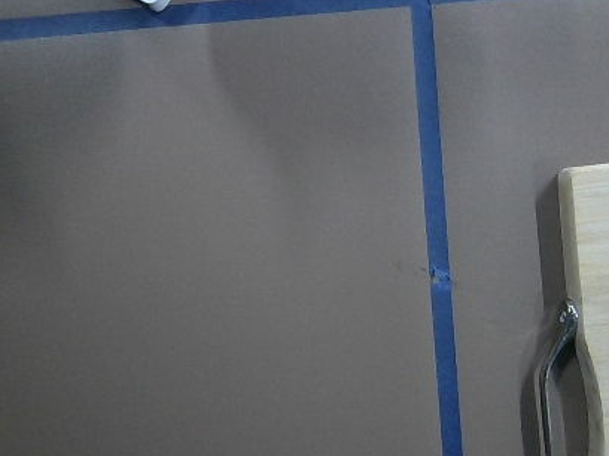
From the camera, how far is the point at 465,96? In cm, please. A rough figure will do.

About 32 cm.

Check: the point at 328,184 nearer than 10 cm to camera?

No.

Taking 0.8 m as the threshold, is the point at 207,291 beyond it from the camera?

No.

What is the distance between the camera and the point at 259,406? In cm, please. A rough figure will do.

About 33 cm.

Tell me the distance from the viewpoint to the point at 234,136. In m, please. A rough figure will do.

About 0.33 m.

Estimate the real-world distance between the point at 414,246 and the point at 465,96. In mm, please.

About 74 mm.

